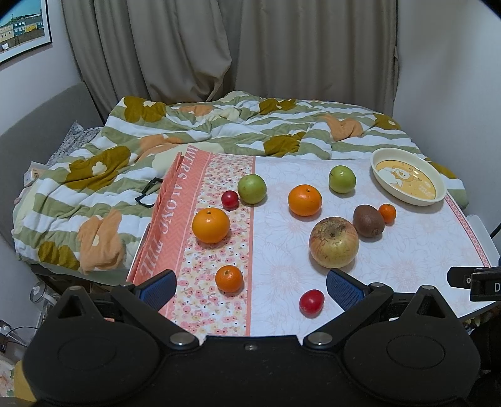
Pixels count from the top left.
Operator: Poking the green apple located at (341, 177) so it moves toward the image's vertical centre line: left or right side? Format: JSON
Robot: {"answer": "right"}
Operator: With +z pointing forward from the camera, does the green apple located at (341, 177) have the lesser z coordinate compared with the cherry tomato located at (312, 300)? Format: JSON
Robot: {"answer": "no"}
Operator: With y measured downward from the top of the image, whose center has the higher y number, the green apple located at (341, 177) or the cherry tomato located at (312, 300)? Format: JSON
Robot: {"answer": "the cherry tomato"}
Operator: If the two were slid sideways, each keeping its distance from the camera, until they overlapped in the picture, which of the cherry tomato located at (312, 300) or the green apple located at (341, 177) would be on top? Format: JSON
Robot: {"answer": "the cherry tomato"}
